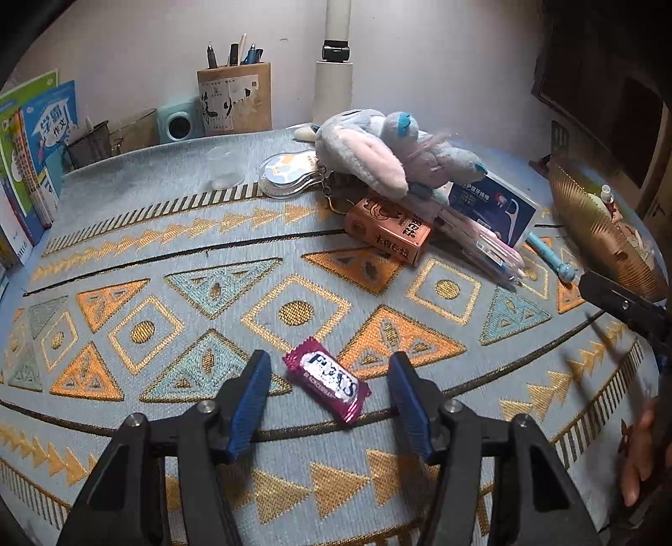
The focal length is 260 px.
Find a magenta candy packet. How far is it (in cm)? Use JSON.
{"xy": [327, 384], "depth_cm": 10.4}
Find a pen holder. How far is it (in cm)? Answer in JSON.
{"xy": [235, 101], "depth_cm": 21.5}
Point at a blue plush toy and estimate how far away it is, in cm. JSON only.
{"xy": [378, 156], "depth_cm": 12.4}
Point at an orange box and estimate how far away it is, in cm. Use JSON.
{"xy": [390, 231], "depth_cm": 15.8}
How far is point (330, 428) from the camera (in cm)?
10.0
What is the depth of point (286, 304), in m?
0.139
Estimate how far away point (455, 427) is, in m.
0.064
